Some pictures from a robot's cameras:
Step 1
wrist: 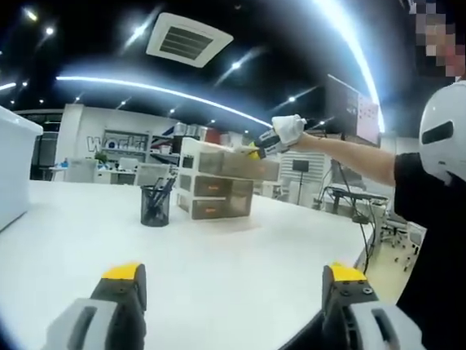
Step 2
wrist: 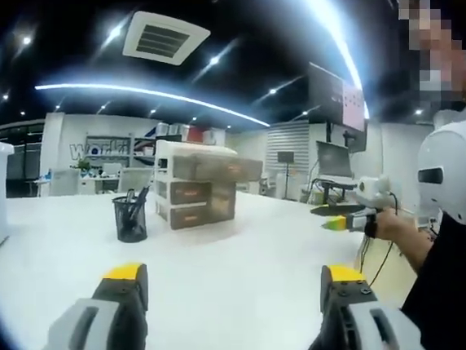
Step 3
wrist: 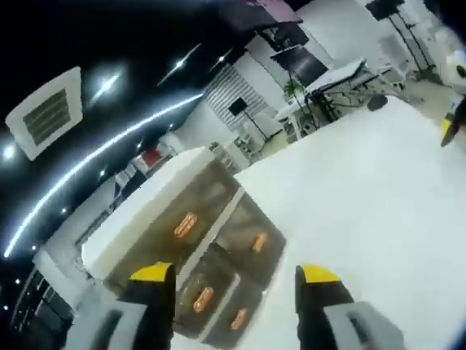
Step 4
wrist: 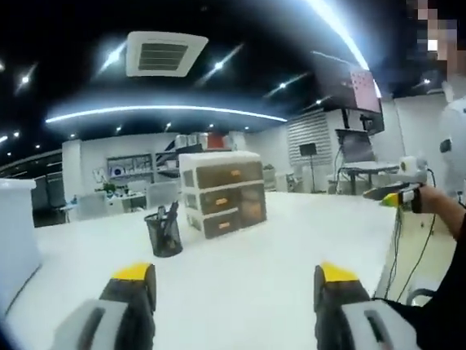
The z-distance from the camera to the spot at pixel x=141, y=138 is 4.79 m.
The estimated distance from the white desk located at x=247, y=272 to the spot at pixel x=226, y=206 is 0.22 m.
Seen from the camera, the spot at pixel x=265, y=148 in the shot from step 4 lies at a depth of 6.25 m.
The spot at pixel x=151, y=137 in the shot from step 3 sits 4.90 m from the camera.
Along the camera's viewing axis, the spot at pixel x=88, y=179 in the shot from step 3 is 3.30 m out.
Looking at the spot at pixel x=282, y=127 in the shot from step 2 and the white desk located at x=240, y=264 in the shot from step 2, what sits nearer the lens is the white desk located at x=240, y=264 in the shot from step 2.
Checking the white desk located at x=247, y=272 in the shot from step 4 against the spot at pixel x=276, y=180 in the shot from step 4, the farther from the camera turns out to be the spot at pixel x=276, y=180 in the shot from step 4.
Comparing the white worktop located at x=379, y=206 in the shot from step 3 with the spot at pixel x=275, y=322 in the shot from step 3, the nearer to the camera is the spot at pixel x=275, y=322 in the shot from step 3.
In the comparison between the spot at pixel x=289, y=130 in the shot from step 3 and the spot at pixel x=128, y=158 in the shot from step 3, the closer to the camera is the spot at pixel x=289, y=130 in the shot from step 3.
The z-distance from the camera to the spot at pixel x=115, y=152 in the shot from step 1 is 4.19 m.
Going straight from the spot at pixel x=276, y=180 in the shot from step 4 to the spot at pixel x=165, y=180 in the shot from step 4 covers 3.23 m.
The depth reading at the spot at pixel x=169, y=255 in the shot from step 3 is 0.16 m.
